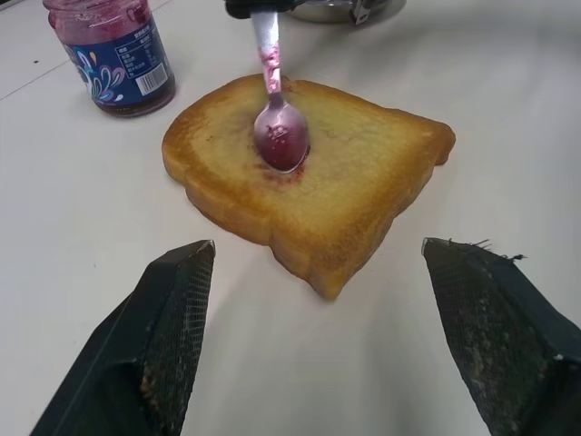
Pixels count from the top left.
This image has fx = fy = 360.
the point at (362, 80) vs the point at (383, 312) depth delta (inches)	4
the bread at (346, 183) → the point at (497, 96) length (inches)	5
spatial distance the point at (362, 80) to the point at (355, 230) (inches)	6
estimated 3D distance, the point at (383, 312) to the point at (17, 370) (inches)	6
viewer distance to the bread at (346, 183) (inches)	7
the point at (17, 370) depth value (inches)	6
the point at (355, 230) z distance from camera (inches)	6
the point at (497, 96) distance to camera (inches)	9
